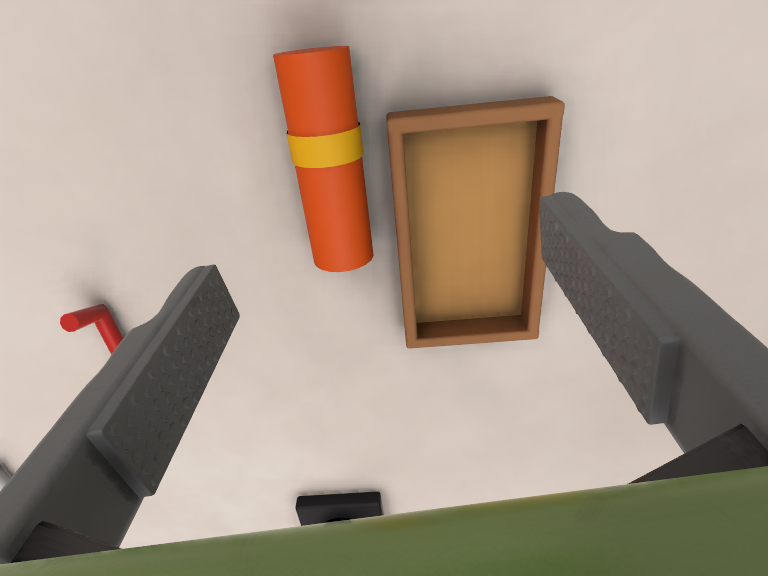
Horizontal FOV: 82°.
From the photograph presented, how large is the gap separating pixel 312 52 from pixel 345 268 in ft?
0.35

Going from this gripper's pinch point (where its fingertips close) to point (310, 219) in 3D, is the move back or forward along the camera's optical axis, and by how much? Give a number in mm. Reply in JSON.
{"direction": "forward", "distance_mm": 94}

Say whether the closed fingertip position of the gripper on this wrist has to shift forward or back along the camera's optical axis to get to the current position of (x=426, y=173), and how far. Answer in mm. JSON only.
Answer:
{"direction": "forward", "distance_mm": 108}

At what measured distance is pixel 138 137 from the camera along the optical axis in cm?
24.6

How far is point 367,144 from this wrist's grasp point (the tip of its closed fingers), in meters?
0.12

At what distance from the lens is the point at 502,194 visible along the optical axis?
0.855ft

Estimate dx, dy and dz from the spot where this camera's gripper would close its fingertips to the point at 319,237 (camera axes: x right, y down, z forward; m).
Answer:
(-0.033, -0.019, 0.096)

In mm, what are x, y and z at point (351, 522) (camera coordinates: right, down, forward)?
(-4, 26, 48)

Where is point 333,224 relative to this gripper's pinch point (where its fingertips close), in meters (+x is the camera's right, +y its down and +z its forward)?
(-0.025, -0.025, 0.089)

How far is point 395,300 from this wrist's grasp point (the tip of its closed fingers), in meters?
0.16

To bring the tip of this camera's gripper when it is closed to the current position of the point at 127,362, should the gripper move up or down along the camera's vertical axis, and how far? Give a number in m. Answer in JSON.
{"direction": "down", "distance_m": 0.026}

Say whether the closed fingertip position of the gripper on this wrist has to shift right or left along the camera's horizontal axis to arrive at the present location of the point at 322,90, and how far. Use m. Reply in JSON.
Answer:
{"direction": "left", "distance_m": 0.026}

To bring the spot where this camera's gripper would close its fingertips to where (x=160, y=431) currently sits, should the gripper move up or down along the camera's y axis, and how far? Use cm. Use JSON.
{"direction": "down", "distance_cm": 4.3}

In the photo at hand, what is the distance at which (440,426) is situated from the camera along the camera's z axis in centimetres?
37.0

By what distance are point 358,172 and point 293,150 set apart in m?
0.03

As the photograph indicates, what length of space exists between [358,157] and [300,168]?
0.099ft

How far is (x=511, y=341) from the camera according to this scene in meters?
0.32

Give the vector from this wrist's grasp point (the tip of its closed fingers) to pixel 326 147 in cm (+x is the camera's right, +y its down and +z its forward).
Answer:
(-2.6, -5.9, 6.7)

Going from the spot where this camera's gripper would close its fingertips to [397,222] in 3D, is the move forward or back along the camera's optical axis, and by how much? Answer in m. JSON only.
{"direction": "forward", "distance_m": 0.103}

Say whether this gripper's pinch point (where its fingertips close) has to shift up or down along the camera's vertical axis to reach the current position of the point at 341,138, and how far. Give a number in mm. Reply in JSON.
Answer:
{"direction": "up", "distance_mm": 63}
